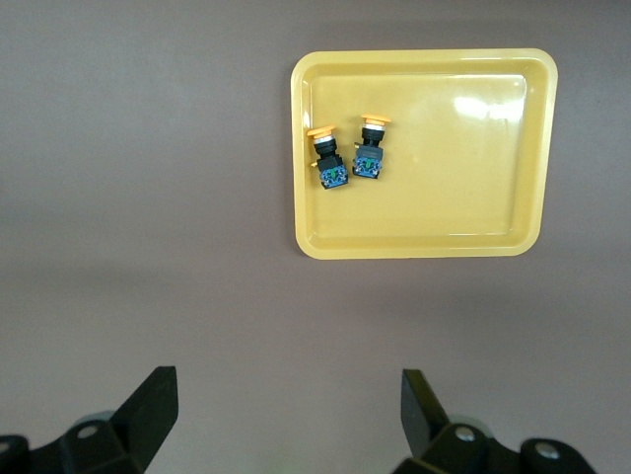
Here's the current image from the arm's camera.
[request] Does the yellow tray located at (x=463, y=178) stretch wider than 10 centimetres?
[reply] yes
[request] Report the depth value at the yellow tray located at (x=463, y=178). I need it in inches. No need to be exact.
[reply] Approximately 21 inches.
